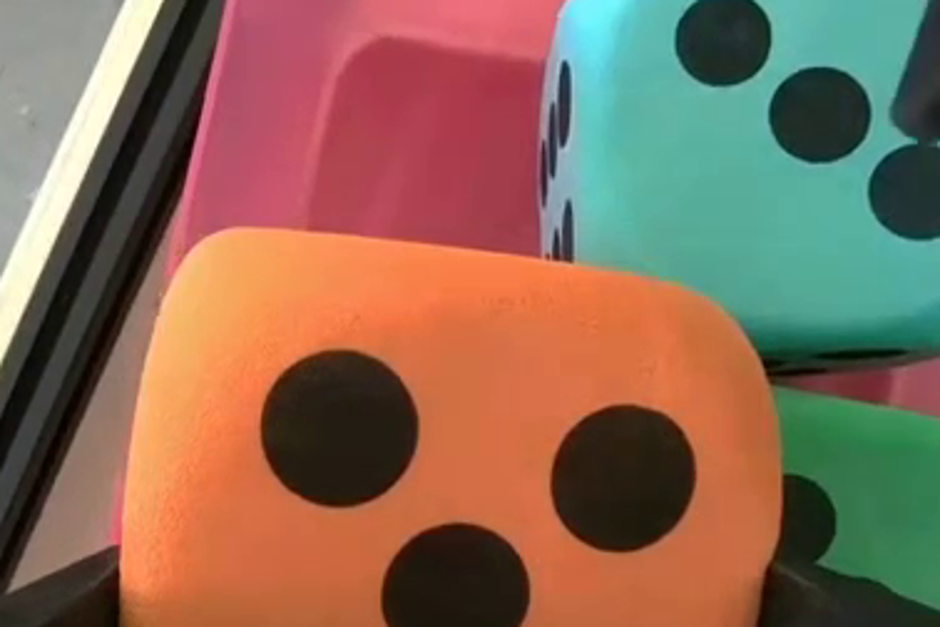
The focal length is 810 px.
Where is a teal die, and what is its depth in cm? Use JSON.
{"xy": [762, 150], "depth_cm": 11.4}
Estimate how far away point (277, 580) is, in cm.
9.1
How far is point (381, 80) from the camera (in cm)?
23.3
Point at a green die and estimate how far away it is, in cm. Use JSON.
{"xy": [921, 538], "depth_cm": 11.3}
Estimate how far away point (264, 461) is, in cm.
9.0
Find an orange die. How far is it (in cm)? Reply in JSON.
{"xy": [448, 563], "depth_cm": 9.1}
